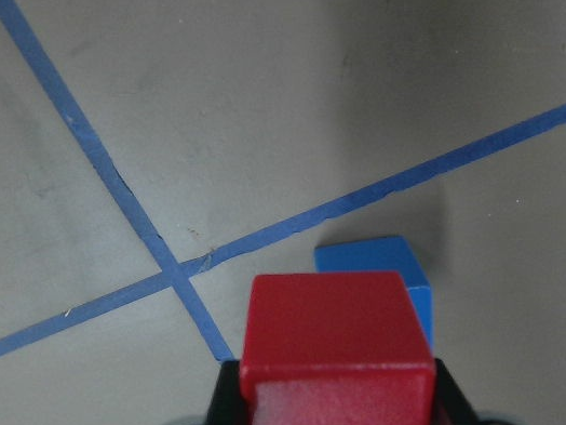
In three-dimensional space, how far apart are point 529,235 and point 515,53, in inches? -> Straight line: 3.8in.
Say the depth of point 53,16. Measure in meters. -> Looks like 0.216m.
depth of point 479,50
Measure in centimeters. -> 22.6cm or so.
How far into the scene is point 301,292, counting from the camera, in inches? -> 6.0in from the camera.
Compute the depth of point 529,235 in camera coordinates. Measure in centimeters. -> Roughly 26.7cm from the viewpoint.
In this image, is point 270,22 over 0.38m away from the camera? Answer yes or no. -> no
